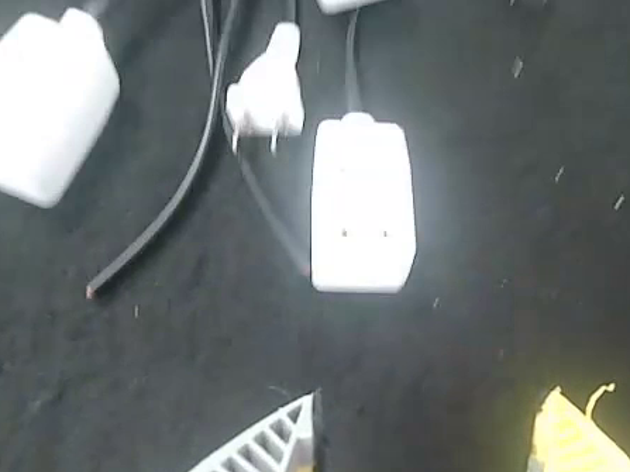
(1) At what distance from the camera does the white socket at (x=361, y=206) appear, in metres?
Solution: Roughly 0.190 m from the viewpoint.
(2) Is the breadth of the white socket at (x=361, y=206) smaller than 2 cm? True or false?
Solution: false
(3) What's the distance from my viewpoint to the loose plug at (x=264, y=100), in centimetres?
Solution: Looks like 21.0 cm.
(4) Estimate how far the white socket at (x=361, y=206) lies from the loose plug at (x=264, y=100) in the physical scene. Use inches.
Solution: The distance is about 2.1 in.
